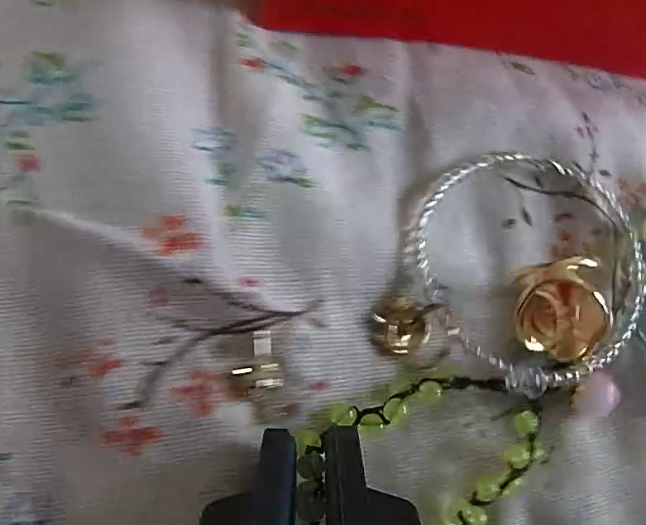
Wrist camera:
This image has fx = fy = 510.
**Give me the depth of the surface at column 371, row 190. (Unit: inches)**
5.9

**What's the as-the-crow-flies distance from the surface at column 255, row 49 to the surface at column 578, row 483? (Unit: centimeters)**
14.2

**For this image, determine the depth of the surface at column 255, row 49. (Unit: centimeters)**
16.0

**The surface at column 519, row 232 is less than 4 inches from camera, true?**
no

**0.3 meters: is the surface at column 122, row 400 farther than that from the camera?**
no

